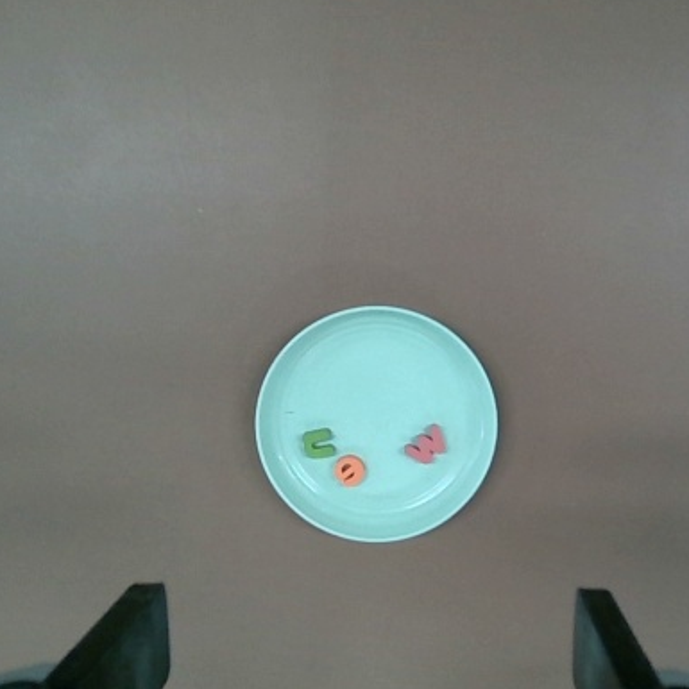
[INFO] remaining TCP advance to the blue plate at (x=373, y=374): 42.3 centimetres
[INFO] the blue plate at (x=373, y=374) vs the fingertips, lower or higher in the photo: higher
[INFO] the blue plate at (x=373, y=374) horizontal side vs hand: left
